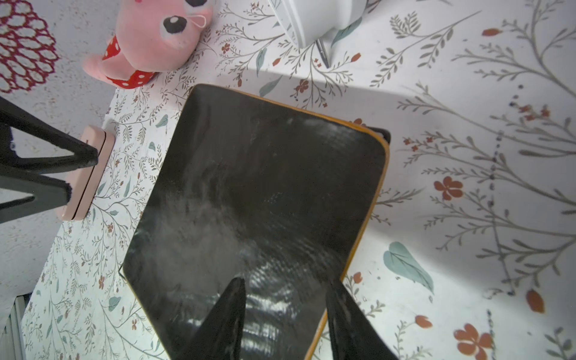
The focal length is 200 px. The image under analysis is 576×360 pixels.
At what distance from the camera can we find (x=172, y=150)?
0.211 metres

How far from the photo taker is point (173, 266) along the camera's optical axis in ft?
0.594

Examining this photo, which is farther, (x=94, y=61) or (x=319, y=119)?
(x=94, y=61)

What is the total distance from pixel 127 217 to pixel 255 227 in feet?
0.893

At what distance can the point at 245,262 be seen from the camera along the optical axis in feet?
0.479

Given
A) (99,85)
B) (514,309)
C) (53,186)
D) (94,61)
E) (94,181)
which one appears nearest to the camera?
(514,309)

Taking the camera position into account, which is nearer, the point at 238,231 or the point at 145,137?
the point at 238,231

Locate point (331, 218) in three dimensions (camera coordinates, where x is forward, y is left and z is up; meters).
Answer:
(0.118, -0.027, -0.024)

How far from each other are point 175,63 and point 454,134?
0.331m

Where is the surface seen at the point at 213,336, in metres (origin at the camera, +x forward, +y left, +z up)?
(0.061, 0.022, -0.046)

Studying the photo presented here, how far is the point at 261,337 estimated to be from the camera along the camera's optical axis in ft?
0.423

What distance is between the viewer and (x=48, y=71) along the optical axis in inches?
15.65

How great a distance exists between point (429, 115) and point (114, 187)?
0.452 m

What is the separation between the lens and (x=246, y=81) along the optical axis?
0.786 feet

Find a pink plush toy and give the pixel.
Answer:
(152, 34)

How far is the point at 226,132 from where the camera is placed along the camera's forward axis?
17.7 cm

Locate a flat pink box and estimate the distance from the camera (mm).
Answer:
(88,174), 362 mm

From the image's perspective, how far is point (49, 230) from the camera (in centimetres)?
45.5

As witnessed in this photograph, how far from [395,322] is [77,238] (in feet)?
1.720
